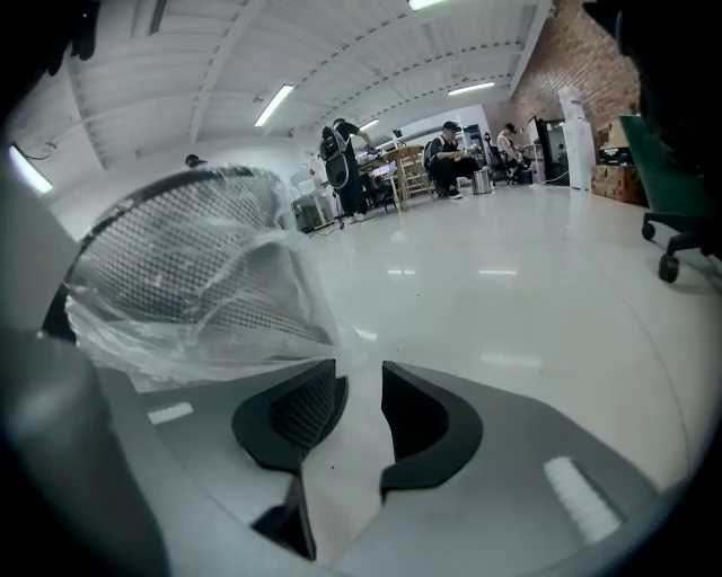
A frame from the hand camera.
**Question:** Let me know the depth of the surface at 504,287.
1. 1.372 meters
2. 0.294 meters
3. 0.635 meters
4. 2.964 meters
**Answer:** 2

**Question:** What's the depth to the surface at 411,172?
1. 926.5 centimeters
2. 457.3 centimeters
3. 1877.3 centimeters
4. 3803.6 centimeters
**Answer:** 2

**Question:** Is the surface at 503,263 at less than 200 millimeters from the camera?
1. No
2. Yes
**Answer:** 1

